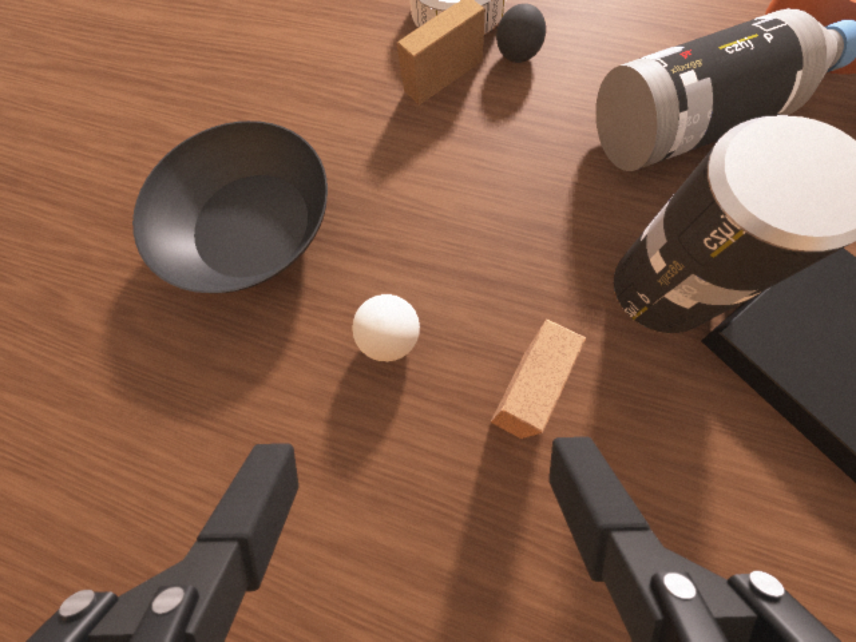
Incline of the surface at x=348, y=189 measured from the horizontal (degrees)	0
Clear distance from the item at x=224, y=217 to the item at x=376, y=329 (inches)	2.1
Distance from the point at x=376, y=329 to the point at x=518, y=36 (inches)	10.3
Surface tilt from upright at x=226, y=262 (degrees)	90
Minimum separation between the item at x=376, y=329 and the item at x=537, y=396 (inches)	2.5
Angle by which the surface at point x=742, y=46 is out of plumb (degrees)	88
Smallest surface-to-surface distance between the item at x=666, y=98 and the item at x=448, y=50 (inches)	4.2
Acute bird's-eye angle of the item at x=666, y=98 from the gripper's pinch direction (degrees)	19
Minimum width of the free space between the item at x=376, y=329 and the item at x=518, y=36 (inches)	9.0
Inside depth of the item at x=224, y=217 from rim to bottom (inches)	1.2
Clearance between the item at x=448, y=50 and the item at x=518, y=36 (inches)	0.4
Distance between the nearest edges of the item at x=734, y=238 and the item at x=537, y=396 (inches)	2.4
